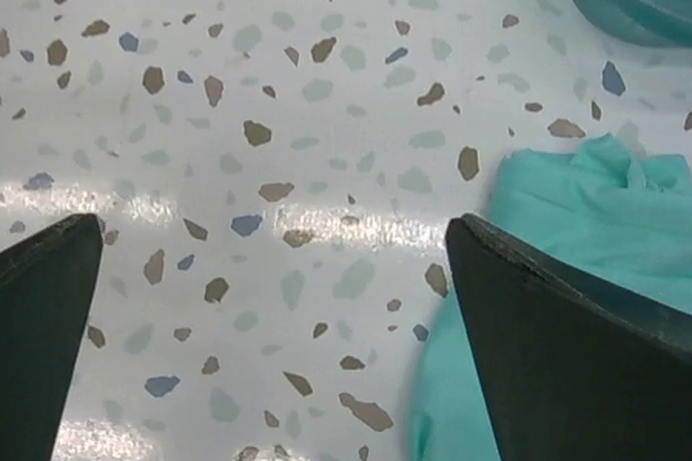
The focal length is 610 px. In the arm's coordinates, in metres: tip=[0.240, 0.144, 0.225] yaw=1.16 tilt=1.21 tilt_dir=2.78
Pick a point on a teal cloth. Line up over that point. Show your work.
Teal cloth: at (618, 216)
Going straight down, the gripper lands at: (320, 308)
Error right in the image ≈ 0.156 m
Error up in the image ≈ 0.041 m
Image right, in the arm's axes = (cos(yaw), sin(yaw)) = (cos(1.16), sin(1.16)) = (0.399, 0.917)
Image up, in the arm's axes = (-sin(yaw), cos(yaw)) = (-0.917, 0.399)
Move = error right × image right + error up × image up = 0.156 × (0.399, 0.917) + 0.041 × (-0.917, 0.399) = (0.025, 0.159) m
Goal = tip + move = (0.240, 0.144) + (0.025, 0.159) = (0.265, 0.303) m
Length of the move = √(0.025² + 0.159²) = 0.161 m
Lined up already (within 0.02 m)? 0.161 ≥ 0.02, so no
